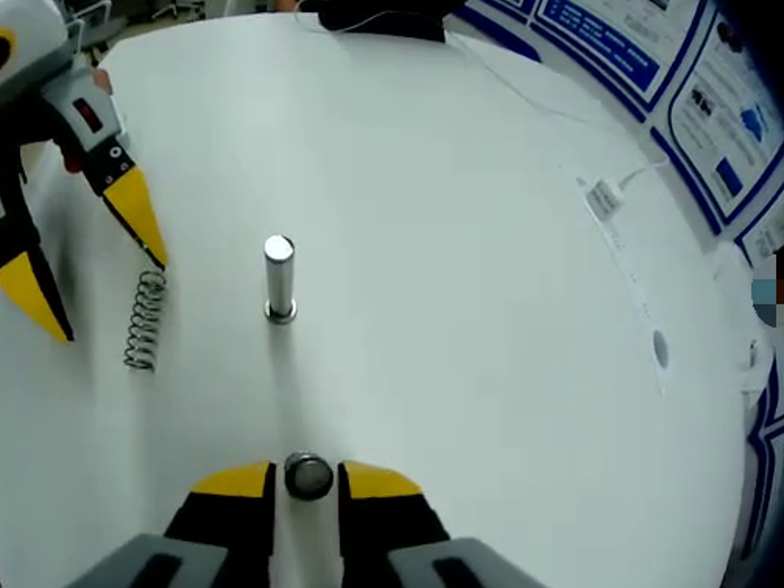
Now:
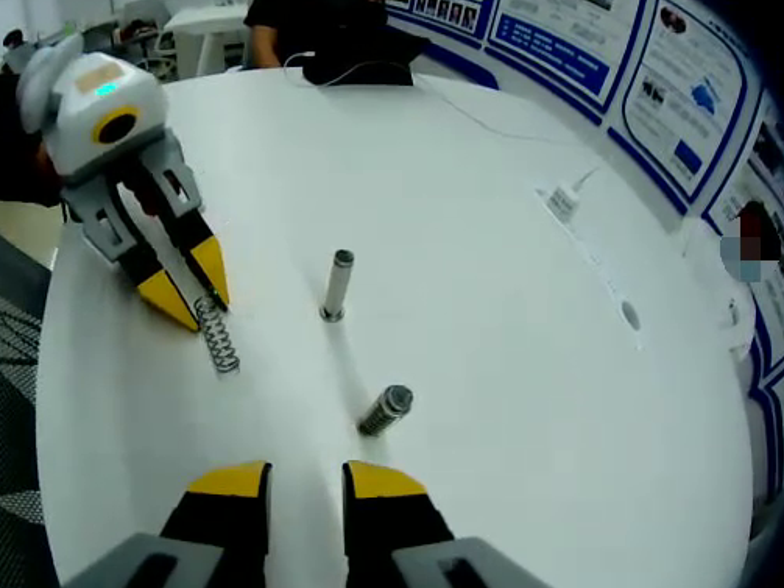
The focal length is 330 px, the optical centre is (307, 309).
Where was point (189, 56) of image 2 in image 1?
[216, 3]
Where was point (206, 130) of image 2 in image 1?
[193, 75]
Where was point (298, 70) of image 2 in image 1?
[313, 16]
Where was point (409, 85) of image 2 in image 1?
[440, 41]
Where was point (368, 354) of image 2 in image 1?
[320, 374]
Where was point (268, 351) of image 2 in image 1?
[196, 355]
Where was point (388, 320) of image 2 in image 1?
[357, 329]
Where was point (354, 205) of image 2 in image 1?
[344, 168]
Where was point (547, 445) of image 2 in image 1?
[531, 510]
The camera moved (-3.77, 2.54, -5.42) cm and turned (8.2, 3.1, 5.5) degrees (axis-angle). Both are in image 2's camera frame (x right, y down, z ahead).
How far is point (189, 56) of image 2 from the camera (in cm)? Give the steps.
In image 1: (216, 3)
Lens distortion: too large to triangulate
Depth ≈ 192.5 cm
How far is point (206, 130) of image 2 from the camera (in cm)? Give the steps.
In image 1: (193, 75)
Lens distortion: too large to triangulate
Depth ≈ 36.6 cm
